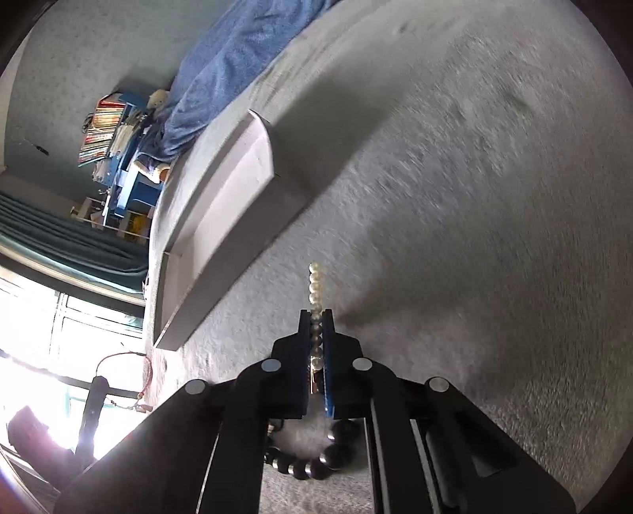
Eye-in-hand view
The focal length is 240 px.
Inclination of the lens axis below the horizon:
42°
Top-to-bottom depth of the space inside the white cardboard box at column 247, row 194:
3.5 cm
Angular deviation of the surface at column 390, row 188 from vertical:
90°
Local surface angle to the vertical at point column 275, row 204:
1°
